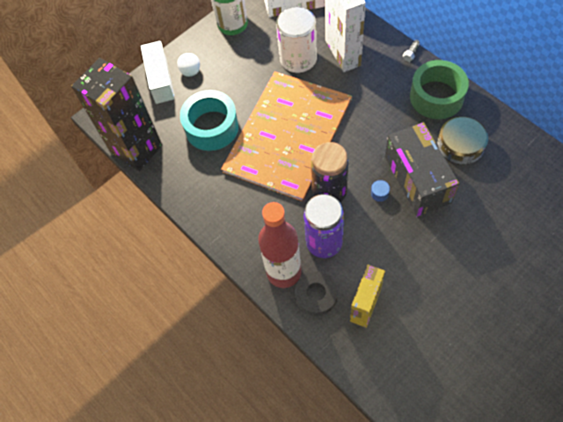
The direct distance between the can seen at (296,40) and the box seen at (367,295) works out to 51 cm.
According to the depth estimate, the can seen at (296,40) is 118 cm from the camera.
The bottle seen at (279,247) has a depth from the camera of 94 cm.
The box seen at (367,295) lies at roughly 97 cm from the camera.
